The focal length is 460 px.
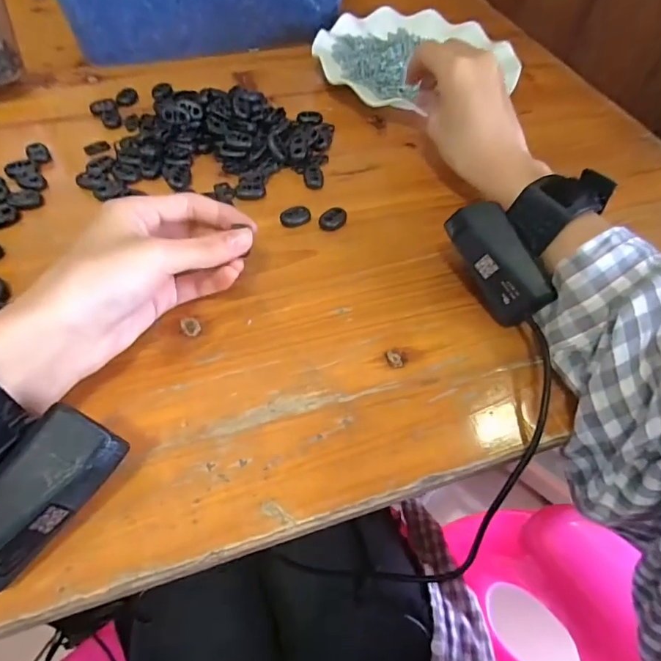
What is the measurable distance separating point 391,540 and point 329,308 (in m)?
0.315

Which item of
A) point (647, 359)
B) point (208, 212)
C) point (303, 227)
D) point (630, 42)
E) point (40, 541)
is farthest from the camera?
point (630, 42)

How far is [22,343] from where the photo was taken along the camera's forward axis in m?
0.188

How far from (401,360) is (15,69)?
0.401 meters

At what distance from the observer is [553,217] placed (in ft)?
0.882

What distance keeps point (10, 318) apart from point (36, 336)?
0.46 inches

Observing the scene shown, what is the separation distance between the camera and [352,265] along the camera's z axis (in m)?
0.301

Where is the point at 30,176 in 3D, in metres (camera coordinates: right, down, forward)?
(-0.216, -0.111, 0.328)

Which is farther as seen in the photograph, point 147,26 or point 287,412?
point 147,26

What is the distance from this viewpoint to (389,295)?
0.287 m

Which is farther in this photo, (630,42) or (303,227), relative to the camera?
(630,42)

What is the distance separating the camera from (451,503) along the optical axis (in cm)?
101.3

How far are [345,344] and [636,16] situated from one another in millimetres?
495

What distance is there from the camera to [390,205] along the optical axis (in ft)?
1.095

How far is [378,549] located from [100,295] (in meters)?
0.365

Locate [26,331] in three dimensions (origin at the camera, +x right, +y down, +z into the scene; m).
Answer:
(-0.125, 0.000, 0.188)

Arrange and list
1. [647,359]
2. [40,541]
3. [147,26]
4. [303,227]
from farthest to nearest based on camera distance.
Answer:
[147,26] > [303,227] > [647,359] > [40,541]

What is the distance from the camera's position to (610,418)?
225mm

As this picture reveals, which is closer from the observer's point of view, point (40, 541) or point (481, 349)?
point (40, 541)

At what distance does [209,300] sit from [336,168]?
159 millimetres

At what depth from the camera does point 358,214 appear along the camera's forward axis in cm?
32.9

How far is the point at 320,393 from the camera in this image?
0.245m

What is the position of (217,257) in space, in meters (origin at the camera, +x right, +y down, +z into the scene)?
(-0.061, -0.039, 0.245)
